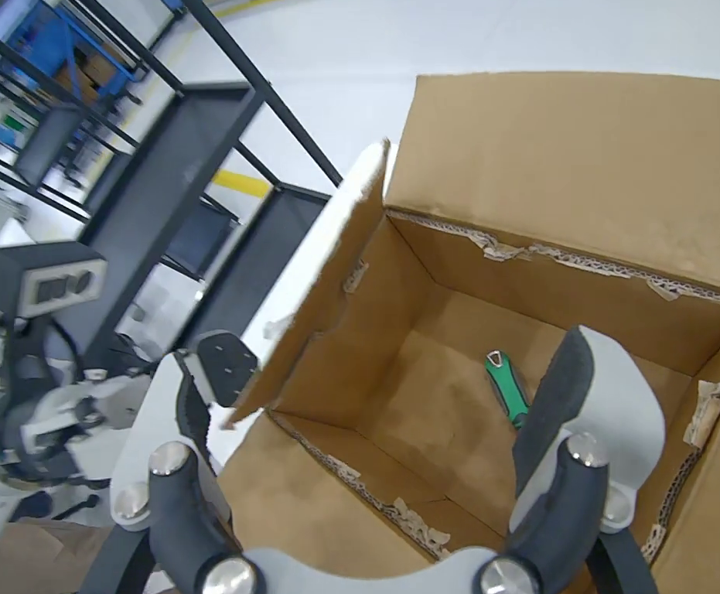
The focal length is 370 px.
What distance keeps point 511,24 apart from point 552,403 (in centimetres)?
197.4

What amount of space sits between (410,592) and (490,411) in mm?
365

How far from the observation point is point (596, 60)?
128.1 cm

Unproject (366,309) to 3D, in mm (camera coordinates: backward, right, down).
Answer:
(-407, 5, 17)

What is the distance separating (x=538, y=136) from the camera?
11.15 inches

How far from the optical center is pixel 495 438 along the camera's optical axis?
37.5 centimetres

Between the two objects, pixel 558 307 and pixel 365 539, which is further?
pixel 558 307

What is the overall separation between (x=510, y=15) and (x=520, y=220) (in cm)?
180.2

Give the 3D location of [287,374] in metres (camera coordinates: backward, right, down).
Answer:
(-0.365, -0.073, 0.077)

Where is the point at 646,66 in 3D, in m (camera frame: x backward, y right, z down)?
(-1.174, 0.974, -0.794)

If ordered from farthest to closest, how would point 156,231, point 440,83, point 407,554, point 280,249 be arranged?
point 280,249 > point 156,231 > point 440,83 > point 407,554

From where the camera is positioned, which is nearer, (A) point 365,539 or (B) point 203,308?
(A) point 365,539

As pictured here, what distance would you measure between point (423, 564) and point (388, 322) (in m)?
0.254

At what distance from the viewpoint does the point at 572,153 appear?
0.266m

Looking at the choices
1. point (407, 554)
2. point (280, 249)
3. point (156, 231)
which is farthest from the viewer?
point (280, 249)

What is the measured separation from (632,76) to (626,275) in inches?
5.57

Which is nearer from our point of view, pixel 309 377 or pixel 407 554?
pixel 407 554

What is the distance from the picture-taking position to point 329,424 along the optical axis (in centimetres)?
42.8

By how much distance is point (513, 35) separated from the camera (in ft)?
4.942

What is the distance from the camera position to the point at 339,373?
41.2cm

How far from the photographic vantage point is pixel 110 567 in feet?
0.234

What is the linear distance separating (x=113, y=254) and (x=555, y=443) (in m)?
0.769

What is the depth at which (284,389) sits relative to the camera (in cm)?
36.8
